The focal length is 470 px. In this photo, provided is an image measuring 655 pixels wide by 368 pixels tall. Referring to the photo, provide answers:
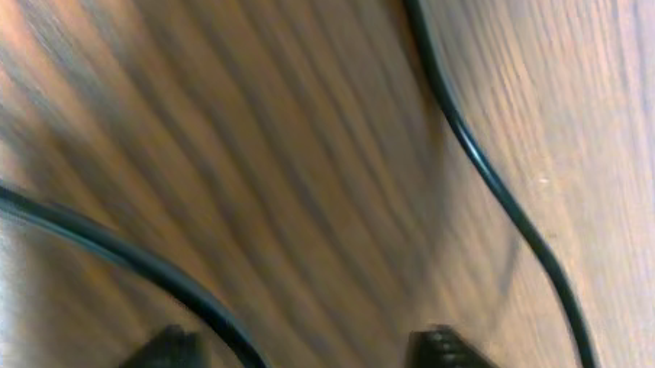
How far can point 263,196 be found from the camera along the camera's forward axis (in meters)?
0.118

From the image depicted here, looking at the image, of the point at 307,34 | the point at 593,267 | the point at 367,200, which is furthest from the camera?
the point at 593,267

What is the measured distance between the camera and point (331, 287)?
136 millimetres

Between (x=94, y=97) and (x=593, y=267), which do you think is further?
(x=593, y=267)

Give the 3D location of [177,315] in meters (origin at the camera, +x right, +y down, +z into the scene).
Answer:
(-0.036, 0.032, 0.112)

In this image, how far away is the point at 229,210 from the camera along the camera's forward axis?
0.374ft

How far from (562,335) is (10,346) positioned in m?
0.208

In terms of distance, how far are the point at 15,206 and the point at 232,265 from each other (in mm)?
50

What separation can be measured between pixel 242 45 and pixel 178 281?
5.7 centimetres

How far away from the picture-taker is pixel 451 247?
16.0 centimetres

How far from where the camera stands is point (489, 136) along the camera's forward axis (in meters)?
0.158

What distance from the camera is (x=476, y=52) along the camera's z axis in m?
0.147

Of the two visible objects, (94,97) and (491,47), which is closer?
(94,97)

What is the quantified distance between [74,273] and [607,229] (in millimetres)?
211

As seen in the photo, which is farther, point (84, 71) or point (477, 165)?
point (477, 165)

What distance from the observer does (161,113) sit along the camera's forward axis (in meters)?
0.101

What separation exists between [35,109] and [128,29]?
2.4 cm

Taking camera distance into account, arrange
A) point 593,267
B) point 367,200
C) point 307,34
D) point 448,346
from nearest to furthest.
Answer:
point 448,346
point 307,34
point 367,200
point 593,267

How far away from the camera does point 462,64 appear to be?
14.5cm

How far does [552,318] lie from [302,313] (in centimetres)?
12.6

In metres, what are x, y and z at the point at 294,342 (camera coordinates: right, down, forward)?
(-0.009, 0.045, 0.133)

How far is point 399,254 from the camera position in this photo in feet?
0.484

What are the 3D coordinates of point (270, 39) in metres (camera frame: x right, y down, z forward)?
(-0.014, -0.034, 0.111)
